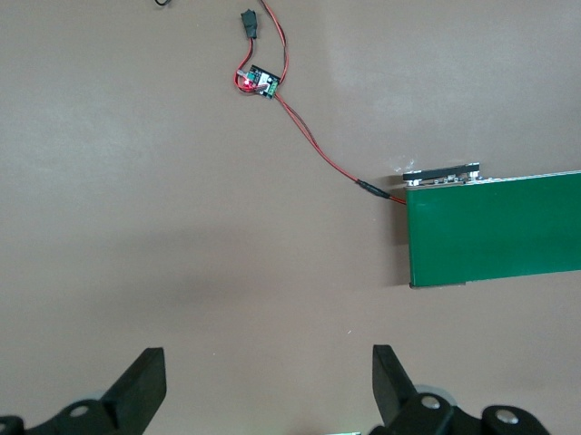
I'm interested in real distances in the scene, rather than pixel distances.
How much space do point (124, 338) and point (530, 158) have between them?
2.506 ft

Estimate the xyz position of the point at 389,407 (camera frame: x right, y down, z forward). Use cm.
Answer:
(3.4, 6.6, 12.3)

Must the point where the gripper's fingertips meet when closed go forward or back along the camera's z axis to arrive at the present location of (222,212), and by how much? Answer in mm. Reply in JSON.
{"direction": "forward", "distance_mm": 427}

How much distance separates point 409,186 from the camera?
51.5 cm

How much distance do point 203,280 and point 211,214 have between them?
11.9cm

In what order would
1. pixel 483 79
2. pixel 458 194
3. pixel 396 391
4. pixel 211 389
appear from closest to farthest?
pixel 396 391 < pixel 458 194 < pixel 483 79 < pixel 211 389

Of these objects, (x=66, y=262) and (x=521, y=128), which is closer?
(x=521, y=128)

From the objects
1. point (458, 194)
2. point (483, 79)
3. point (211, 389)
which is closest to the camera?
point (458, 194)

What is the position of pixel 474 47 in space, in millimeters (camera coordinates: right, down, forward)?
(277, -267, 534)

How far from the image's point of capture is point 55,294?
2.053ft

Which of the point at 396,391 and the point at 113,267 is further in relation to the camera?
the point at 113,267

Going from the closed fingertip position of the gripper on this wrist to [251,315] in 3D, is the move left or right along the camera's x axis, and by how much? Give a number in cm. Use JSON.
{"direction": "left", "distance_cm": 6.3}

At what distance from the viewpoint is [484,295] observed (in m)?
0.61

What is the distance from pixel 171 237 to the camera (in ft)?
1.97

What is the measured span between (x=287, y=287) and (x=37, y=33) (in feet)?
1.86

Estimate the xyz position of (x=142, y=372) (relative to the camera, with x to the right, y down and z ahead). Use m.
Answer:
(-0.055, 0.055, 0.127)

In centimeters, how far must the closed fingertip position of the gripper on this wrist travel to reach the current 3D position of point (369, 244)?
45.4

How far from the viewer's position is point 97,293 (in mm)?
623

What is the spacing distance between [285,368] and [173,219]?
33.5 centimetres

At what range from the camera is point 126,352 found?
0.64 metres

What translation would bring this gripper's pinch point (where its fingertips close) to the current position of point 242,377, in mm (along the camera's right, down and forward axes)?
(-83, 227, 484)

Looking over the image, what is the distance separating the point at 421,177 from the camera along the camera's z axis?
0.51 metres

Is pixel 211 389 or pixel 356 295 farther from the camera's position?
pixel 211 389

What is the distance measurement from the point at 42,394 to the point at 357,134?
75.3cm

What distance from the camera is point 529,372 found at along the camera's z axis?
0.63m

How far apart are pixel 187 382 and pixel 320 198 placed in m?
0.42

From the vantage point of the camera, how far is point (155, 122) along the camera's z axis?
22.27 inches
